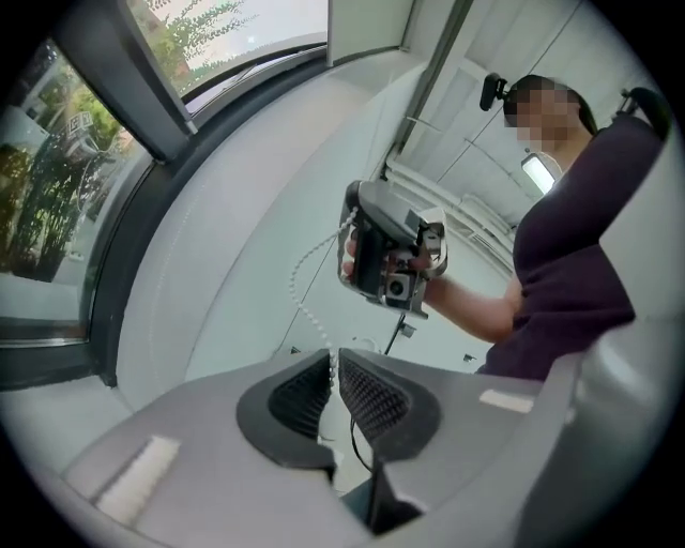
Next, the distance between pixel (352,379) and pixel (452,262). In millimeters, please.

About 2477 millimeters apart.

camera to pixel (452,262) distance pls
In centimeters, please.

The camera is 199.2 centimeters from pixel (452,262).

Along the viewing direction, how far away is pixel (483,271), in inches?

Somewhere near 79.9 inches.

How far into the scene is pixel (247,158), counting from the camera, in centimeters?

That's 25.3 centimeters.

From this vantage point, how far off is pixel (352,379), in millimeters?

That's 86 millimeters.

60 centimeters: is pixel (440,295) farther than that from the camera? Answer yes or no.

No

